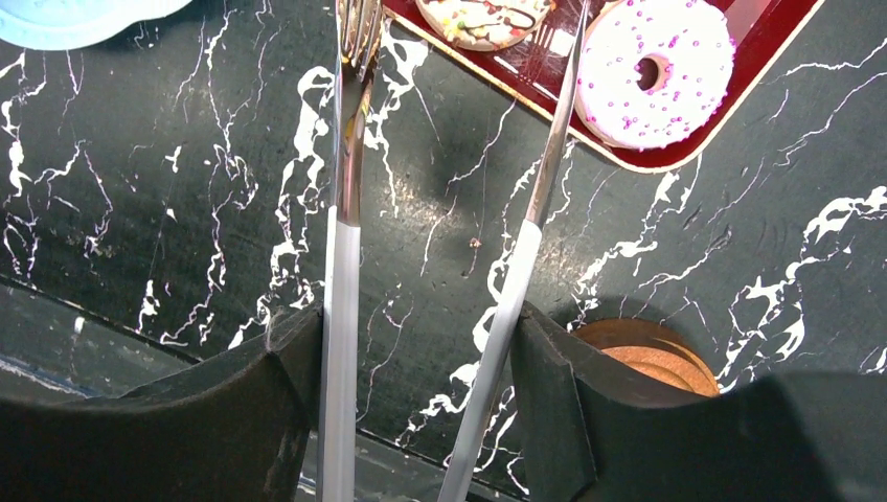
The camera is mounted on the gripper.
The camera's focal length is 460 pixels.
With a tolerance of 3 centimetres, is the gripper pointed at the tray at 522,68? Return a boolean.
False
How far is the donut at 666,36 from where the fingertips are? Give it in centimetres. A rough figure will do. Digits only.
16
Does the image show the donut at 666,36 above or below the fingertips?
Above
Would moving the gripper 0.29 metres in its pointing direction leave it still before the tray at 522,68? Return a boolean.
False
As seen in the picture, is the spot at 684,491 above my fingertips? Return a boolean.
False
